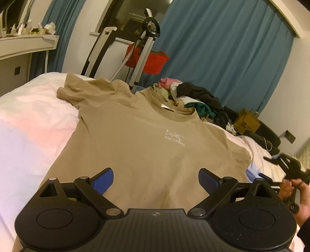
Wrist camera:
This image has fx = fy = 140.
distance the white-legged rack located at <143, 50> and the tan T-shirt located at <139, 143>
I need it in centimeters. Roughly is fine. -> Estimated: 80 cm.
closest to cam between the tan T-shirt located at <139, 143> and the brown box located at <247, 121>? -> The tan T-shirt.
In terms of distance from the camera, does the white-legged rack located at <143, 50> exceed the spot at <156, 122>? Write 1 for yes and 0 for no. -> 1
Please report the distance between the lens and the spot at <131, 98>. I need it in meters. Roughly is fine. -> Roughly 0.43 m.
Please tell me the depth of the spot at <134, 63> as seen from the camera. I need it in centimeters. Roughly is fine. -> The camera is 99 cm from the spot at <134, 63>.
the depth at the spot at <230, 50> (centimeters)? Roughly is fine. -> Its depth is about 127 cm.
